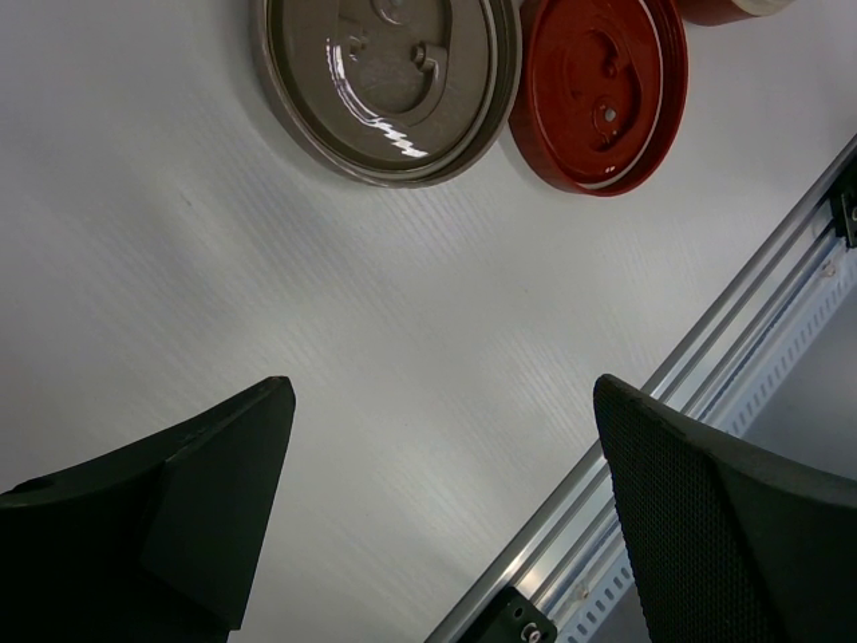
Question: For the grey lid near <397, 90> to have a larger x coordinate than the red lid near <599, 107>, which way must the x-axis increase across the image: right or left?
a: right
b: left
Answer: b: left

Question: Filling the blank in 'the red lid near <599, 107> is to the ___ of the grey lid near <397, 90>', which word makes it false, left or right?
a: left
b: right
Answer: a: left

